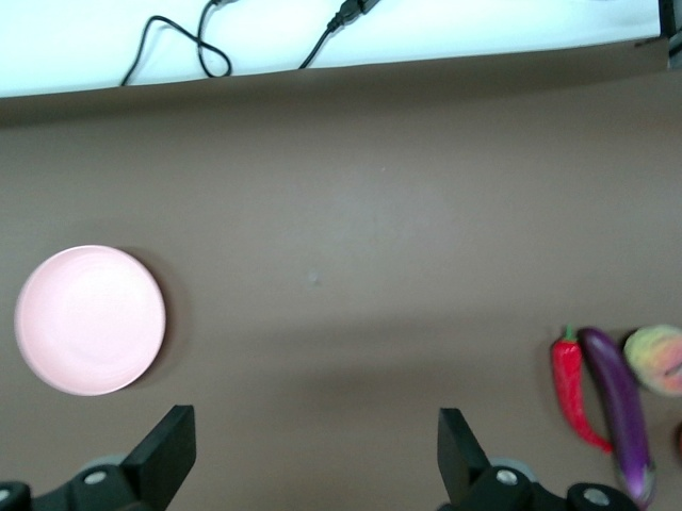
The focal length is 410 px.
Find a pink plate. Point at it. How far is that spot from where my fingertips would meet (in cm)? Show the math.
Where the fingertips would meet: at (318, 416), depth ≈ 16.4 cm
Pink plate: at (91, 313), depth ≈ 56.5 cm
Forward = object depth - fingertip depth = 56.5 - 16.4 = 40.1 cm
Right of the fingertips ≈ -33.9 cm
Down from the fingertips ≈ 1.1 cm
Straight-line distance = sqrt(forward^2 + right^2 + down^2) = sqrt(40.1^2 + (-33.9)^2 + 1.1^2) = 52.5 cm
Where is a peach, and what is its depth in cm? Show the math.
Location: (652, 348)
Edge pixels: (652, 326), (652, 391)
Size in pixels = 391 - 326 = 65 px
Physical size ≈ 7.9 cm
Depth = focal length * physical size / size in pixels = 410 * 7.9 / 65 = 49.8 cm
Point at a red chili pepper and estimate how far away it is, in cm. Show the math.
Location: (567, 356)
Edge pixels: (558, 341), (592, 444)
Size in pixels = sqrt((592 - 558)^2 + (444 - 341)^2) = 108 px
Physical size ≈ 14.4 cm
Depth = focal length * physical size / size in pixels = 410 * 14.4 / 108 = 54.7 cm
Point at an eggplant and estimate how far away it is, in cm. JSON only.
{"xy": [616, 383], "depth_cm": 51.1}
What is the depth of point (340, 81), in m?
0.559
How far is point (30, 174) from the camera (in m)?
0.577
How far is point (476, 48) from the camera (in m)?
0.556
